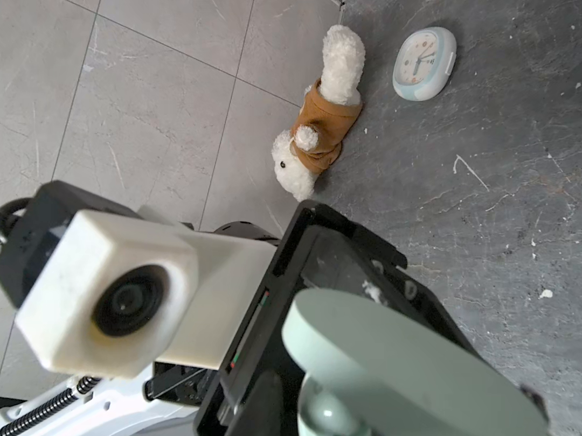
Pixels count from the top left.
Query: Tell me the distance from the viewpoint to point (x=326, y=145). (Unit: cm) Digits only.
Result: 64.0
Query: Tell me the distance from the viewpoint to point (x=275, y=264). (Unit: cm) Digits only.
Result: 15.3
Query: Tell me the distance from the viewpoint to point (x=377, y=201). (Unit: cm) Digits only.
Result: 59.2
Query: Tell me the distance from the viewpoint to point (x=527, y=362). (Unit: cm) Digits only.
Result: 37.2
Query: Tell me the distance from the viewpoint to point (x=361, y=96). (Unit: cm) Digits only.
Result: 66.9
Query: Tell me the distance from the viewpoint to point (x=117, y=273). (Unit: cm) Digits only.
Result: 9.0
